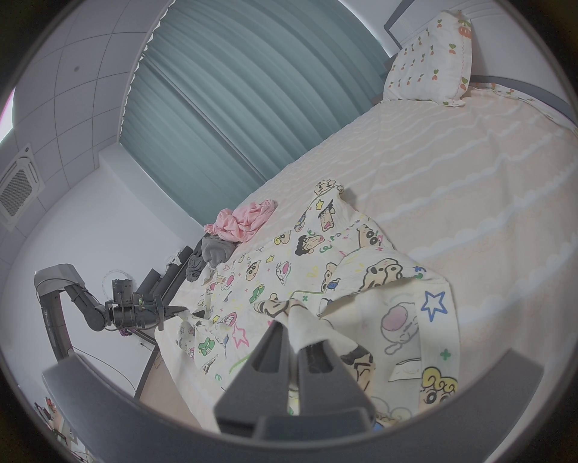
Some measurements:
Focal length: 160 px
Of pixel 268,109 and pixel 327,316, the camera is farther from pixel 268,109.
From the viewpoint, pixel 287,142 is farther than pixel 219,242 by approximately 0.82 metres.
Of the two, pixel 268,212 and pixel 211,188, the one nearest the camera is pixel 268,212.
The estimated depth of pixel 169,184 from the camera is 2.06 metres.
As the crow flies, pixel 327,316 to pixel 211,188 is 2.25 metres.
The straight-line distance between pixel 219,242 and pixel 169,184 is 2.33 metres.
